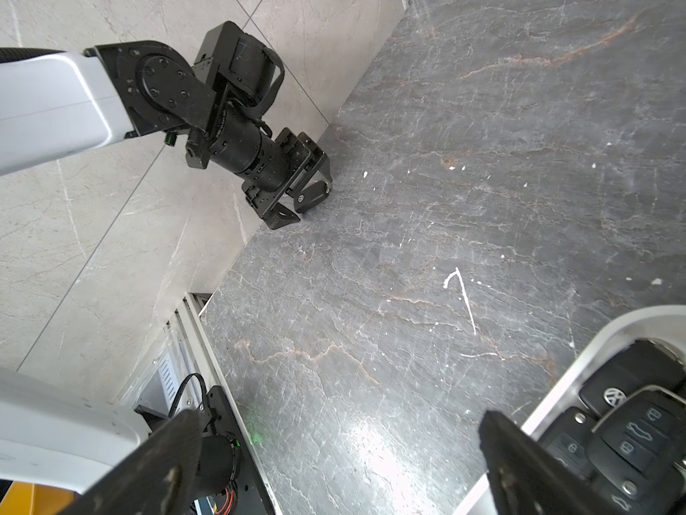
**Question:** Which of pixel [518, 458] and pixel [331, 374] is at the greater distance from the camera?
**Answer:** Pixel [331, 374]

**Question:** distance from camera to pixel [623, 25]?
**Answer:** About 312 mm

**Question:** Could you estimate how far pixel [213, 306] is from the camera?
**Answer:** About 538 mm

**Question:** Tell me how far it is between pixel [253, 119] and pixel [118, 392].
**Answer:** About 625 mm

